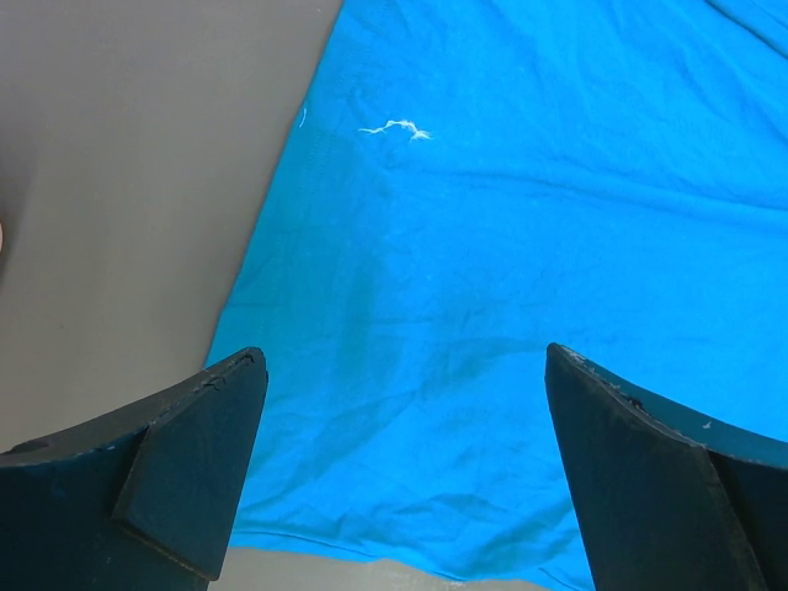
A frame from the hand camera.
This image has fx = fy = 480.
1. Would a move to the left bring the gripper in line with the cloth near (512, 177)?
no
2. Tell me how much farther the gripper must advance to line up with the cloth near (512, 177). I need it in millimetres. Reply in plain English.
The along-axis distance from the fingertips to the cloth near (512, 177) works out to 137 millimetres.
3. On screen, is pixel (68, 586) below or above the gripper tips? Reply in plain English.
In the image, pixel (68, 586) is below the gripper tips.
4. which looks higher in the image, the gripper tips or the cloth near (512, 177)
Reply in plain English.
The cloth near (512, 177) is higher in the image.
